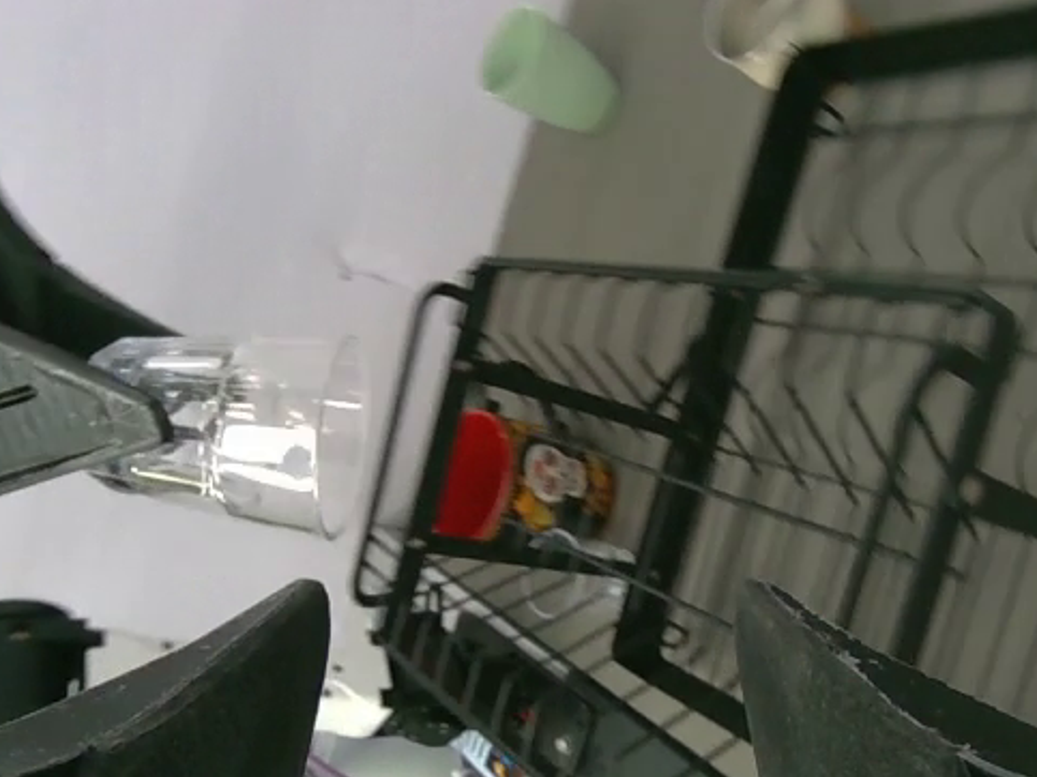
> I'd like the distance from the camera to the small cup seen at (539, 69).
(A) 0.686 m
(B) 0.455 m
(C) 0.301 m
(D) 1.036 m
A
> How much jaw opening does the small cup seen at (539, 69) require?
(A) 0.172 m
(B) 0.111 m
(C) 0.072 m
(D) 0.267 m
C
